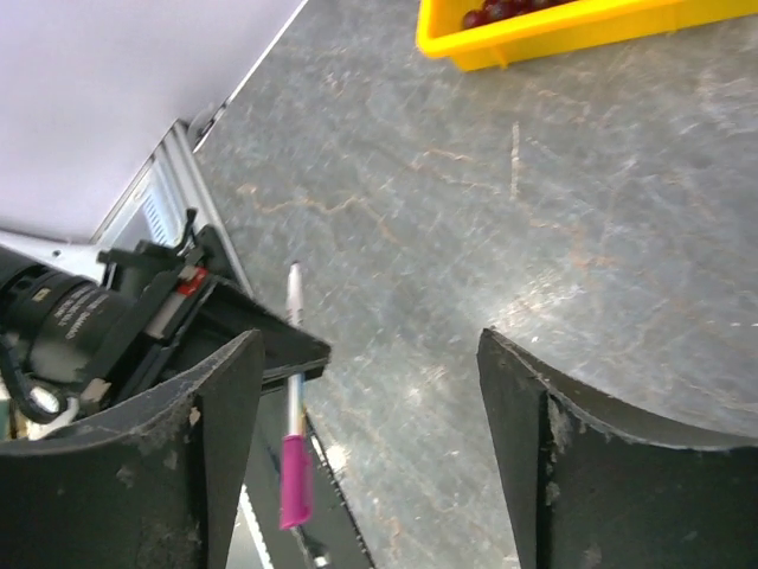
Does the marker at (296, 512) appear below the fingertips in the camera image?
yes
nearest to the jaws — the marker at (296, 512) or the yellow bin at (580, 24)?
the marker
